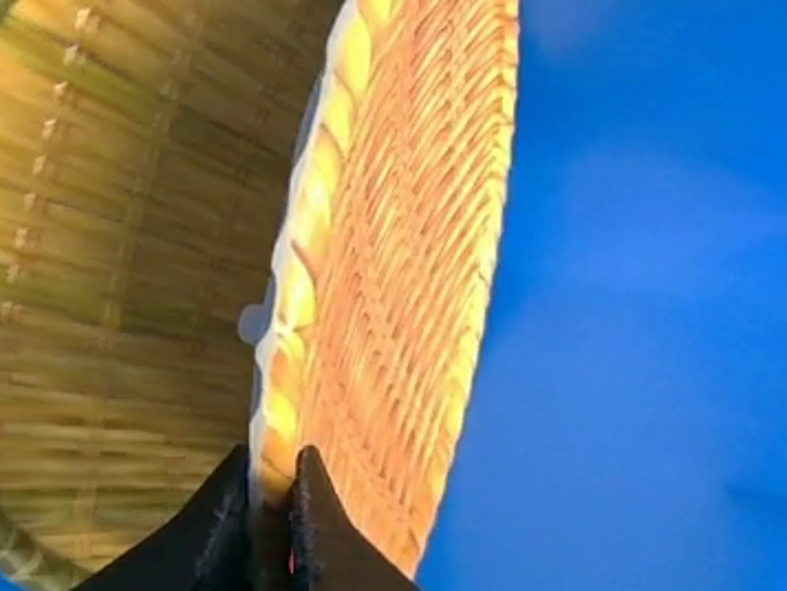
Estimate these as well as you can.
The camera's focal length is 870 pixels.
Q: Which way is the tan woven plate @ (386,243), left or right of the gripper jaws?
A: right
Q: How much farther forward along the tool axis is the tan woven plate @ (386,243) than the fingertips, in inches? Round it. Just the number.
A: 2
